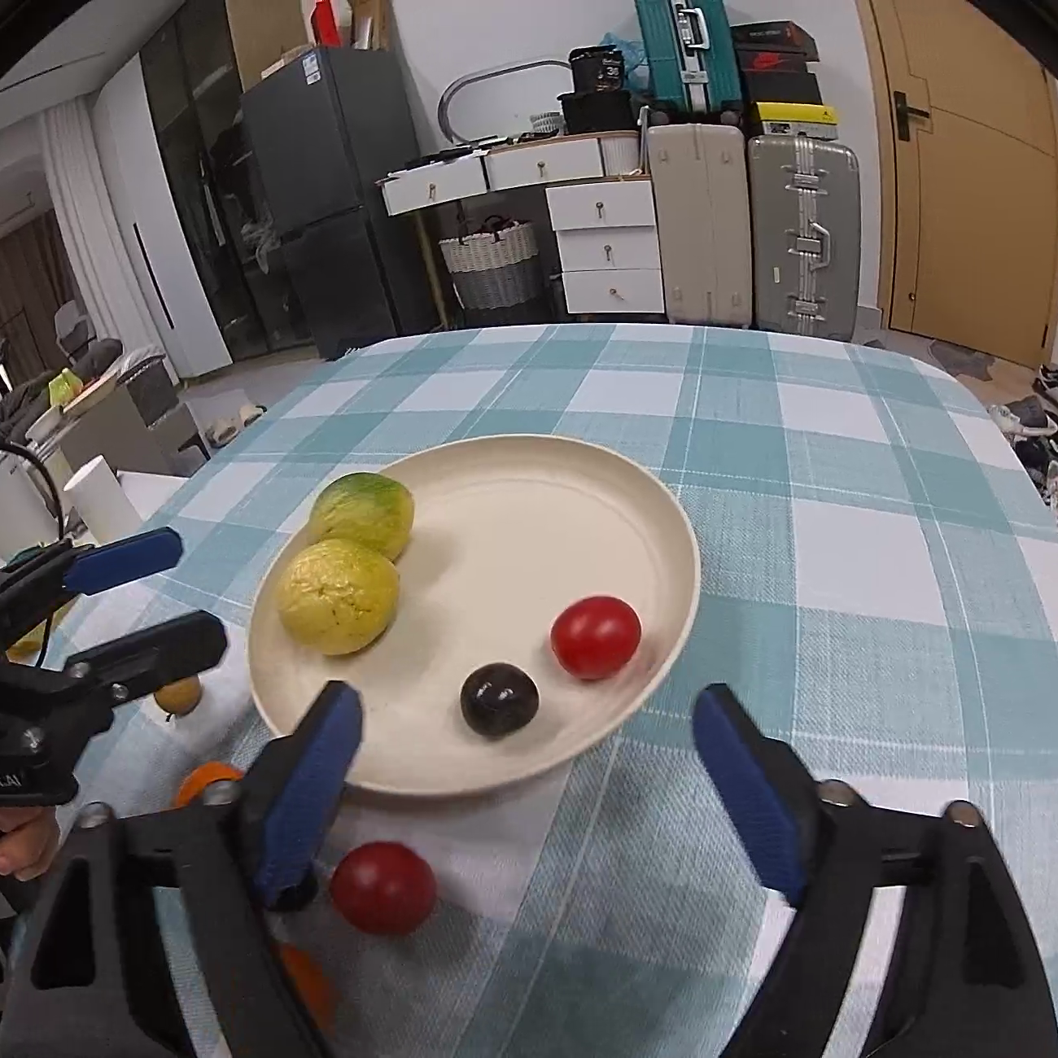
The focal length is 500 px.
the small black fruit at (499, 698)_width: 2.8cm
foreground pick, the cream plate at (530, 465) vs the small black fruit at (499, 698): the small black fruit
the red cherry tomato at (596, 637) depth (from camera): 17.4cm
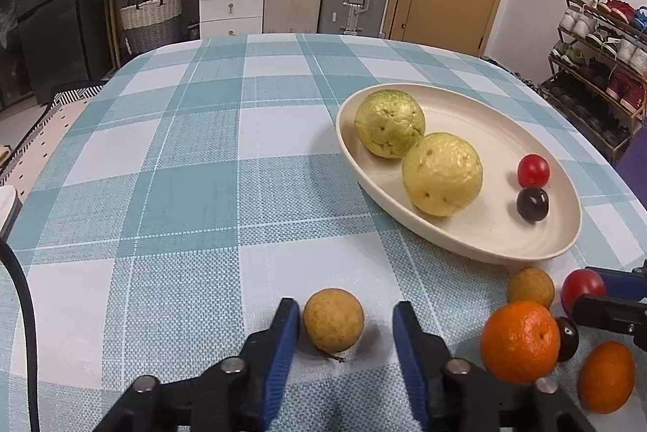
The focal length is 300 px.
the brown round fruit at (333, 319)_width: 2.7cm
foreground pick, the brown round fruit at (333, 319) vs the cream plate at (541, 246): the brown round fruit
